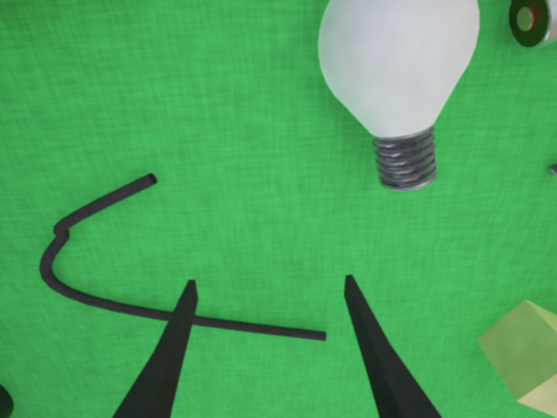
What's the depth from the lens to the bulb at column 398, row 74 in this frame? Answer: The camera is 10.5 centimeters from the bulb at column 398, row 74.
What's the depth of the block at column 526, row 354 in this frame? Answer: The camera is 21.1 centimeters from the block at column 526, row 354.
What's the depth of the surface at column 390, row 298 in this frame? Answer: The camera is 22.4 centimeters from the surface at column 390, row 298.
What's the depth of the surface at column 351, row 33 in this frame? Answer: The camera is 10.6 centimeters from the surface at column 351, row 33.
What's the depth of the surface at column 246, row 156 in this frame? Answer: The camera is 17.5 centimeters from the surface at column 246, row 156.
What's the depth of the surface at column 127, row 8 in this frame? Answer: The camera is 14.2 centimeters from the surface at column 127, row 8.
